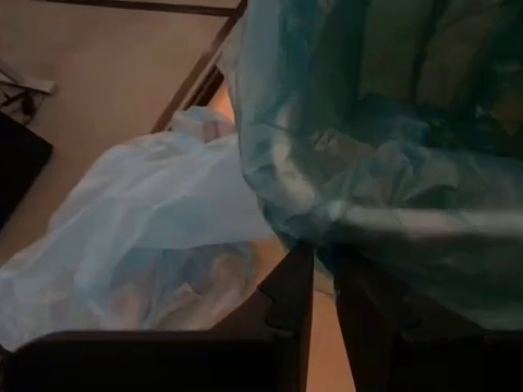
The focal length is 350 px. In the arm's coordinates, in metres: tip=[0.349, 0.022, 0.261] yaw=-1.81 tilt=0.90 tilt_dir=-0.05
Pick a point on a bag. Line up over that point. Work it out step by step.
Bag: pixel (140, 265)
Going straight down, the gripper lands at: (326, 260)
Offset right in the picture: about -0.200 m
Offset up in the picture: about 0.076 m
Picture right, in the arm's axes = (cos(yaw), sin(yaw)) = (cos(-1.81), sin(-1.81)) = (-0.237, -0.972)
Picture up, in the arm's axes = (-sin(yaw), cos(yaw)) = (0.972, -0.237)
Move = offset right * picture right + offset up * picture up = -0.200 * (-0.237, -0.972) + 0.076 * (0.972, -0.237) = (0.121, 0.176) m
Target = tip + move = (0.349, 0.022) + (0.121, 0.176) = (0.470, 0.198) m
Distance to move = sqrt(0.121^2 + 0.176^2) = 0.214 m
Already lined up (within 0.02 m)? 0.214 >= 0.02, so no
